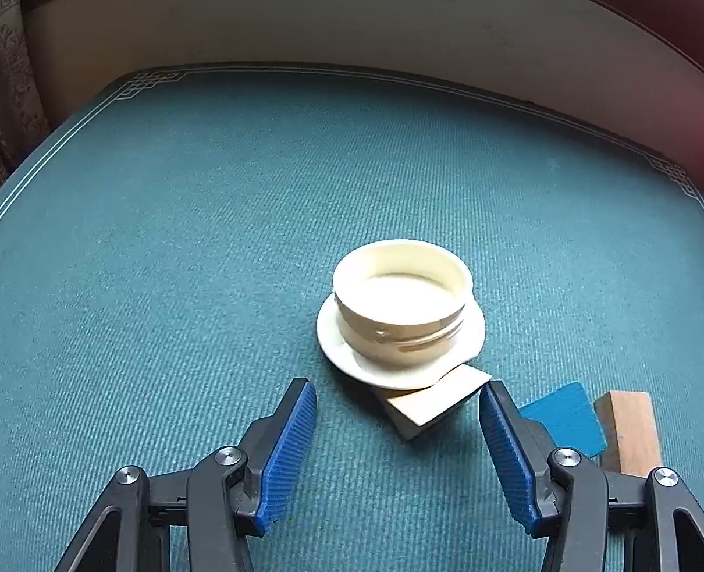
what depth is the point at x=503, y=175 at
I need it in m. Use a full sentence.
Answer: The point at x=503, y=175 appears at a camera distance of 0.228 metres.
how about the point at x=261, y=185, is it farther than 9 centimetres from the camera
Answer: Yes.
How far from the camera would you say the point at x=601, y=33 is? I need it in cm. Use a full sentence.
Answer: The camera is separated from the point at x=601, y=33 by 23.8 centimetres.
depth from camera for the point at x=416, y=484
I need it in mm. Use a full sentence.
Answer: The z-distance from the camera to the point at x=416, y=484 is 110 millimetres.
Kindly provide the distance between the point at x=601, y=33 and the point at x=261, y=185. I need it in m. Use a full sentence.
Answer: The point at x=601, y=33 and the point at x=261, y=185 are 0.375 metres apart.
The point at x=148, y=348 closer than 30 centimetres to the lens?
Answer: Yes.
